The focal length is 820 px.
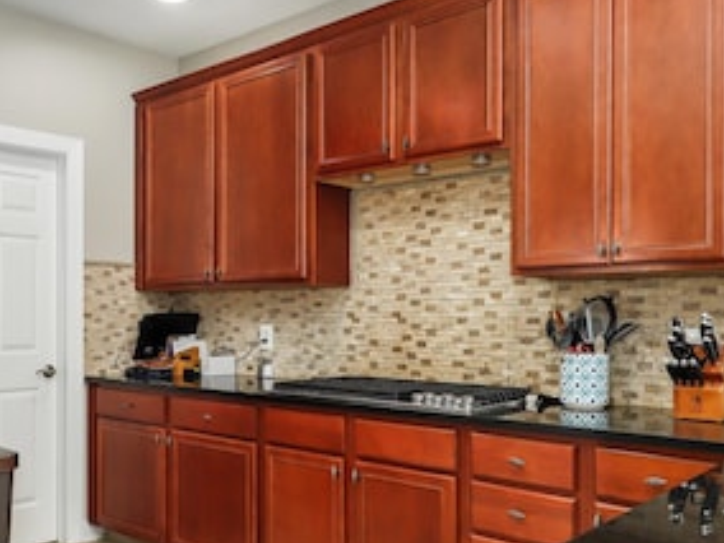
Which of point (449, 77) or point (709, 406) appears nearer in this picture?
point (709, 406)

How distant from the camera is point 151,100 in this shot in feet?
14.2

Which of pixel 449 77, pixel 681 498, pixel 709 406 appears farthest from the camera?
pixel 449 77

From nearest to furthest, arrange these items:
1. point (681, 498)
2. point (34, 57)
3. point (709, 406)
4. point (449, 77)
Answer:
point (681, 498) < point (709, 406) < point (449, 77) < point (34, 57)

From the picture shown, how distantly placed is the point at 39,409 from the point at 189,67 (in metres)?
2.14

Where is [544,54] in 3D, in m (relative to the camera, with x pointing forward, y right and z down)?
(3.00, 0.62, -0.75)

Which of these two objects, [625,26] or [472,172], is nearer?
[625,26]

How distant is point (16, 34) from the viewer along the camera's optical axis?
3.90 m

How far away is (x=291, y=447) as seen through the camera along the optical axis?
3.29 meters

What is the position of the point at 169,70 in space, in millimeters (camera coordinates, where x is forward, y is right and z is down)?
(4757, -1141, -1186)

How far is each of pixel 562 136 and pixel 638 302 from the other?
2.21ft

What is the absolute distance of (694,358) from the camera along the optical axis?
2.73 metres

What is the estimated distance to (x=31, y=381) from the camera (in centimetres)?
400

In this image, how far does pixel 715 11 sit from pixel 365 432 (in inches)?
69.6

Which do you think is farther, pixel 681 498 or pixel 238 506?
pixel 238 506

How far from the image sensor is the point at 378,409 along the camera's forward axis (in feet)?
9.97

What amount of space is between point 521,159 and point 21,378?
2618mm

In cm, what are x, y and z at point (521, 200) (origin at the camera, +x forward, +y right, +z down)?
(303, 55, -25)

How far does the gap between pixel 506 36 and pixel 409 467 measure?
1583 mm

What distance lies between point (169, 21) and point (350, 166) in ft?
4.79

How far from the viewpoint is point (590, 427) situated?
2.59 m

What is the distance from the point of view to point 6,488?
3.22 m

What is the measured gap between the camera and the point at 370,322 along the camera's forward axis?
12.6ft
